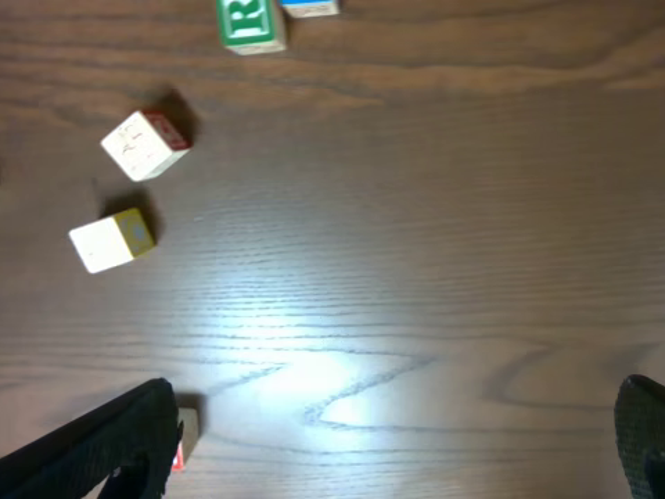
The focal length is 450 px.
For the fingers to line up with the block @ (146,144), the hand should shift 143 millimetres left.
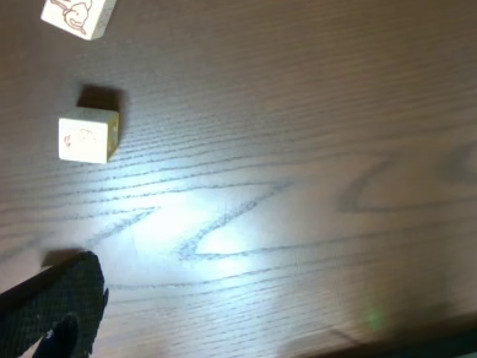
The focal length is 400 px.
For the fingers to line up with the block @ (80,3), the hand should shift 126 millimetres left.
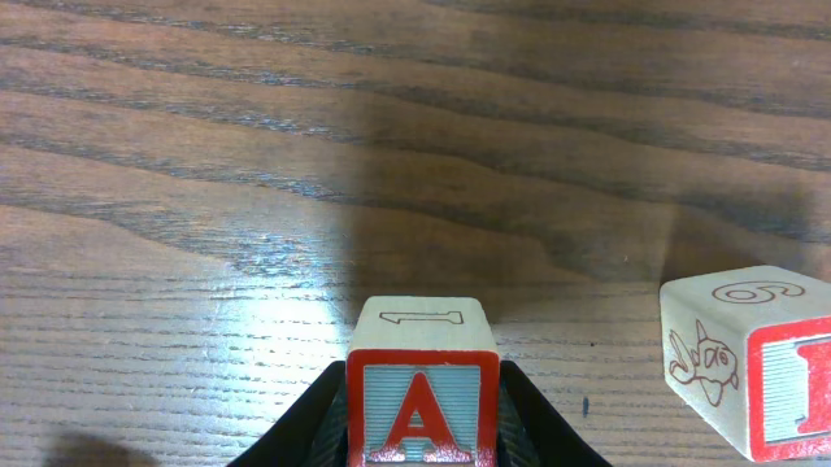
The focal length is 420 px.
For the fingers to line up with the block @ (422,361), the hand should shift 2 millimetres right.
